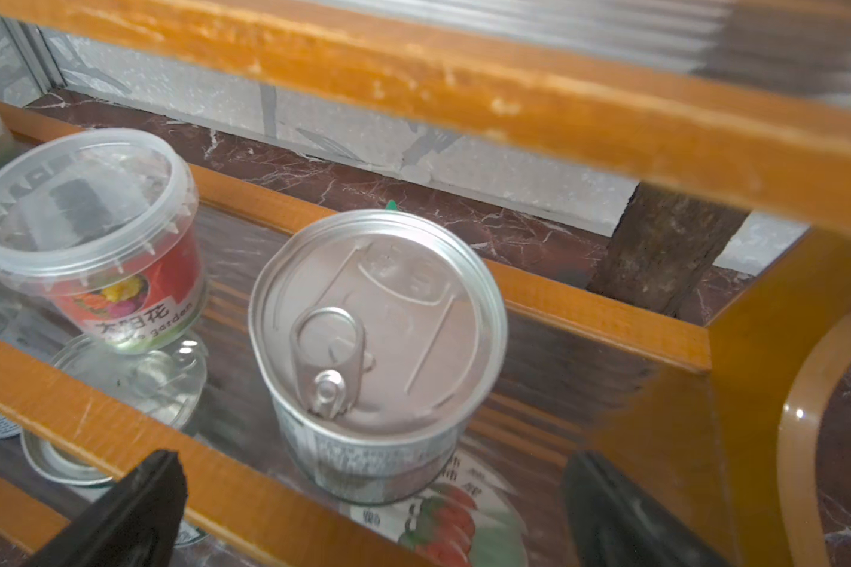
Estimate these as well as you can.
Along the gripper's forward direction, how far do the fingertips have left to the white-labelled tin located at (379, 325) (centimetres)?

3.4 centimetres

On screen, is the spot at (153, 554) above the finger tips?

no

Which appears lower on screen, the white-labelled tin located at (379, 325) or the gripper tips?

the gripper tips

